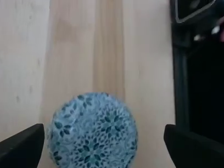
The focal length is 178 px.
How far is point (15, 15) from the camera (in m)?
0.144
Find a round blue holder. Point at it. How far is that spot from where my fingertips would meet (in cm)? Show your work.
Where the fingertips would meet: pixel (105, 131), depth ~ 11.0 cm
Round blue holder: pixel (93, 136), depth ~ 10.9 cm
Ahead = object depth - fingertip depth = 10.9 - 11.0 = -0.1 cm
Right of the fingertips ~ -0.8 cm
Down from the fingertips ~ 0.3 cm
Total distance = sqrt(ahead**2 + right**2 + down**2) = sqrt((-0.1)**2 + (-0.8)**2 + 0.3**2) = 0.9 cm
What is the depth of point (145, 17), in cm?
19.4
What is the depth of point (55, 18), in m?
0.156
